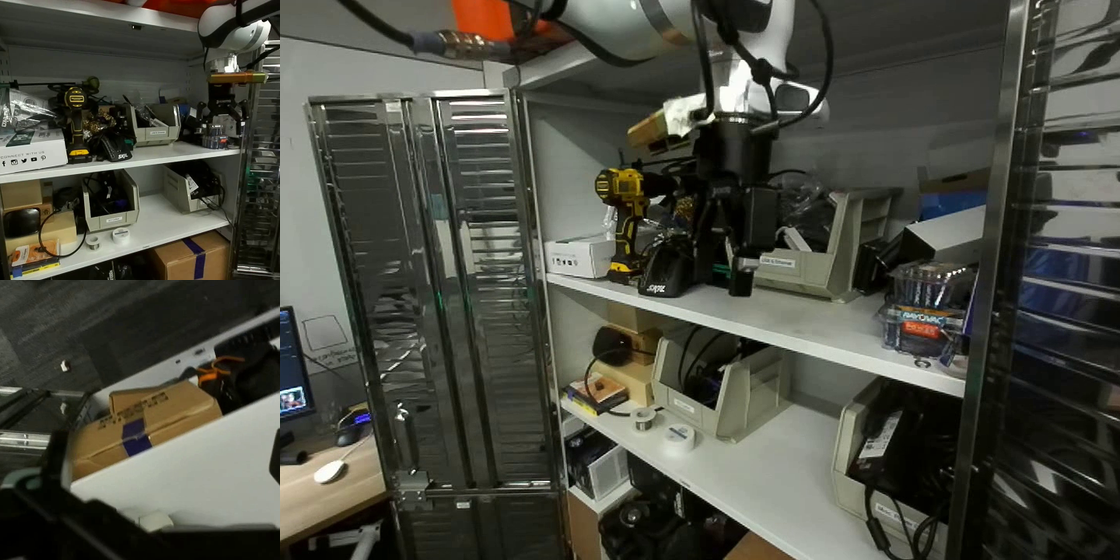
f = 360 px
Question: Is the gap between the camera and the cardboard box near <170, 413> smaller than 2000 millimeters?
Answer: Yes

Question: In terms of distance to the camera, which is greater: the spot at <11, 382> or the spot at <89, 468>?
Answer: The spot at <11, 382>

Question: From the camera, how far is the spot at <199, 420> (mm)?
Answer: 712 millimeters

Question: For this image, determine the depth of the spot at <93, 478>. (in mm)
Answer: 614 millimeters

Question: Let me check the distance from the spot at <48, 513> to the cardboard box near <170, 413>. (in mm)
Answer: 675 millimeters

